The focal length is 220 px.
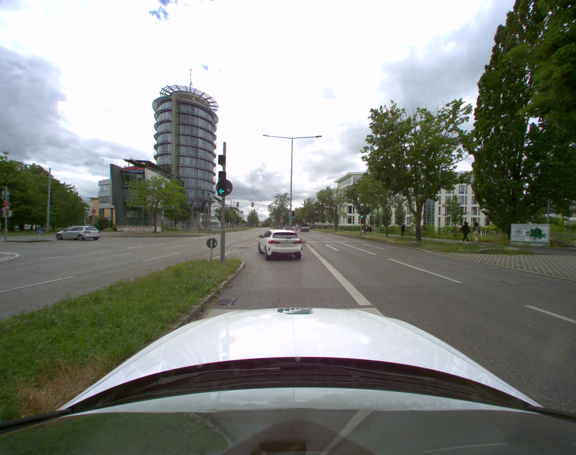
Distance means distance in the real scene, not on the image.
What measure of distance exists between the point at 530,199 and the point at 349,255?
14.0 metres

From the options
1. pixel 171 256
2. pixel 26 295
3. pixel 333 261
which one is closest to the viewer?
pixel 26 295

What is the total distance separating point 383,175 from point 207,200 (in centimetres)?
7047

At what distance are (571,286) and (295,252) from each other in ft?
26.5

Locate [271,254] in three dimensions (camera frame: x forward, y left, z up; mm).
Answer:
(9681, 935, -1231)

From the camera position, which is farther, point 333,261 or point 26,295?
point 333,261

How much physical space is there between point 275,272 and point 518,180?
18609mm

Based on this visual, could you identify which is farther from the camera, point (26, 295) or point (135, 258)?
point (135, 258)

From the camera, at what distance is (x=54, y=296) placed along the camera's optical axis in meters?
4.98

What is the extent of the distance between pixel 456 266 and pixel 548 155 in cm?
1360

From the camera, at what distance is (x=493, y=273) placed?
275 inches

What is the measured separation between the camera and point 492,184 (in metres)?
16.6

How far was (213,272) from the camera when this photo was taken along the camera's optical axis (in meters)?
6.40

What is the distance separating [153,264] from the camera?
944 cm

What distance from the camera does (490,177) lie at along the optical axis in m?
18.8

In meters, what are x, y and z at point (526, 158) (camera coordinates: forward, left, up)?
(14.52, -15.81, 4.47)

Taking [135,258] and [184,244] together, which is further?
[184,244]

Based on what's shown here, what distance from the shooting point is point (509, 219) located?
1616 centimetres

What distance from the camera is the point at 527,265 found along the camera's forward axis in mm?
8113

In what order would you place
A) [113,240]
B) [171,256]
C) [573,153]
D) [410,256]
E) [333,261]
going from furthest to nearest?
[113,240]
[573,153]
[171,256]
[410,256]
[333,261]

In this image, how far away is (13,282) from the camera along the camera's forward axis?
645 centimetres

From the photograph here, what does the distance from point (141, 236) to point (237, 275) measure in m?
33.6

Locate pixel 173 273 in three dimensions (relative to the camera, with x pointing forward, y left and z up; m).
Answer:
(5.84, 3.21, -1.26)
